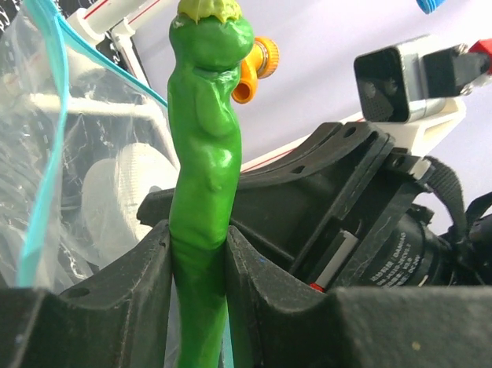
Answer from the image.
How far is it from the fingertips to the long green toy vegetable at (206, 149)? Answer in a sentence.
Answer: It measures 5.1 centimetres.
